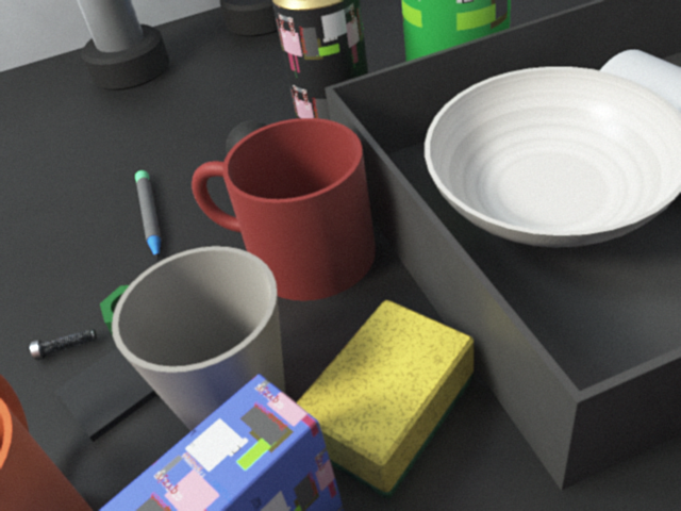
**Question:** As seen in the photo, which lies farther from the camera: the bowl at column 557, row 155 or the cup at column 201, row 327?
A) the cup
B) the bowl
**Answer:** B

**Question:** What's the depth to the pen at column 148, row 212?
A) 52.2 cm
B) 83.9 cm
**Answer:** A

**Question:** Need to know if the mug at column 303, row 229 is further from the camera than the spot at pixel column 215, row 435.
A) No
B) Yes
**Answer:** B

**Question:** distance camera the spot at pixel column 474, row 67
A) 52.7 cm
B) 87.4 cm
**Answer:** A

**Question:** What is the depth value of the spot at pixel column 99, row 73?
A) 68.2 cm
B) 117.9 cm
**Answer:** A

